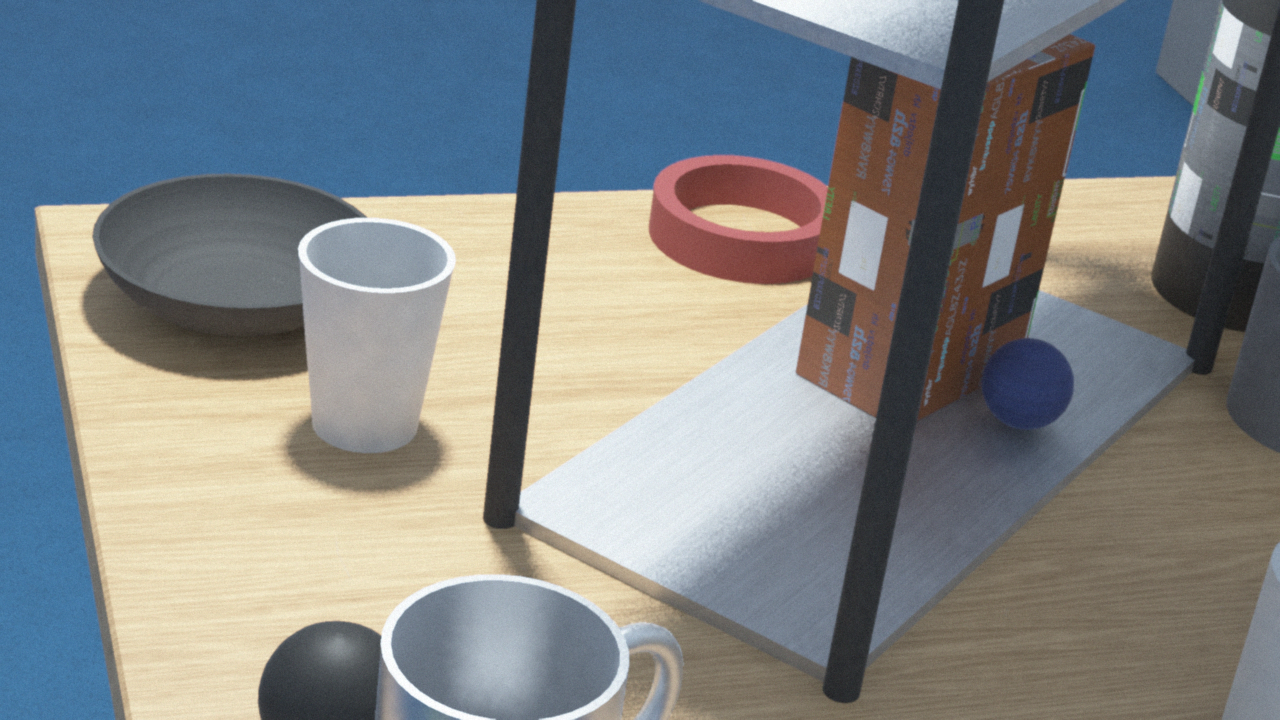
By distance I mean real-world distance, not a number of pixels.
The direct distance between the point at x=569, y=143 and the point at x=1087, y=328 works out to 1598 mm.
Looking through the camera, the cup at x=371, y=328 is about 984 mm away.
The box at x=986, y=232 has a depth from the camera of 1058 mm.
